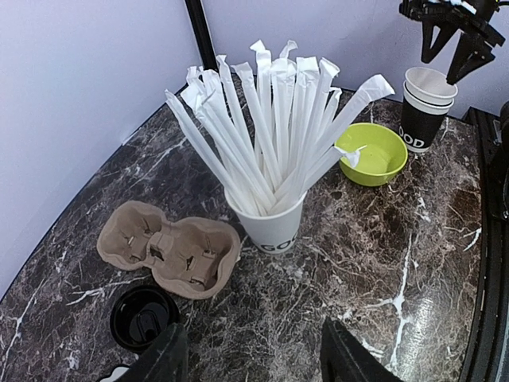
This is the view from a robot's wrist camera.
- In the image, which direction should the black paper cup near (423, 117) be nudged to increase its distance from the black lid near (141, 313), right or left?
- Right.
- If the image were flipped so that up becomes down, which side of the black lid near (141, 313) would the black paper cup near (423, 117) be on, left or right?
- Right.
